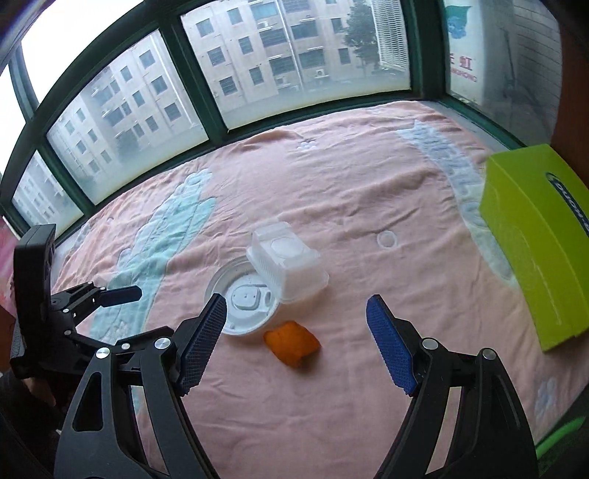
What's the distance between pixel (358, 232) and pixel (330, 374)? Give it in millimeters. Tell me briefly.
~162 mm
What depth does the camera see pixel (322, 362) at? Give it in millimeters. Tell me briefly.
181 mm from the camera.
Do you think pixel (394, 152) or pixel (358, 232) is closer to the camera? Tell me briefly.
Looks like pixel (358, 232).
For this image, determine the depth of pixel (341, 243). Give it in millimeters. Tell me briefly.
Depth: 260 mm.
